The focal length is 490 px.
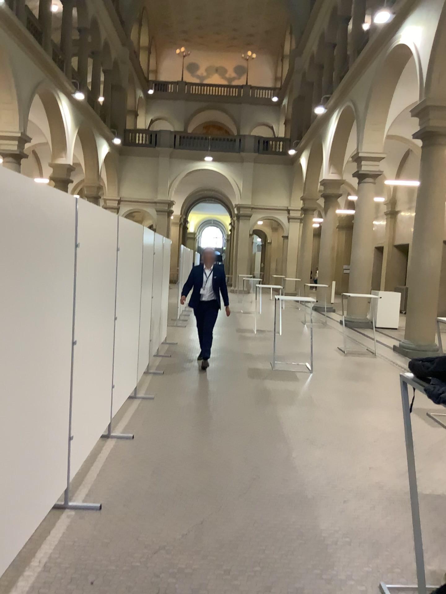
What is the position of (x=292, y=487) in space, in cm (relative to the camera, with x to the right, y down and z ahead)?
(50, 140, 351)

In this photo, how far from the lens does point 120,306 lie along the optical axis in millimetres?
4527

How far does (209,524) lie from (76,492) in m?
0.93

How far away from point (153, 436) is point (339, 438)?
169 centimetres

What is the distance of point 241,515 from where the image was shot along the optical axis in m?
3.10

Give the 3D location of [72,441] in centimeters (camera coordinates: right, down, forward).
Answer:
(-100, 101, 331)

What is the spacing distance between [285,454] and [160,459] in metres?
1.04

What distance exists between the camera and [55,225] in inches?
105

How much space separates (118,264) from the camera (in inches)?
172

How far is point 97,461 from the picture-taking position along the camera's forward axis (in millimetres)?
3775

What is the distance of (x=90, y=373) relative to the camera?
356cm

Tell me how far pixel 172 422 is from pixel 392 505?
219cm

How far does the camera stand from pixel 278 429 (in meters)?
4.69

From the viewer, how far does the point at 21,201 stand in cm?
223

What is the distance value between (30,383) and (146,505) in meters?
1.28

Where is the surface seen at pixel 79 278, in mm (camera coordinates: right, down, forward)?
(-909, -77, 3139)

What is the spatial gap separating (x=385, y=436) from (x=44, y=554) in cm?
322

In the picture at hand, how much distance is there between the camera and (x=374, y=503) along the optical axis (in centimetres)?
334
